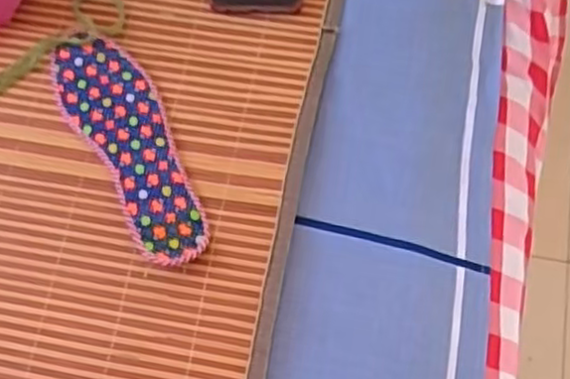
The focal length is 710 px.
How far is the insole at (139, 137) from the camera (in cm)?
54.9
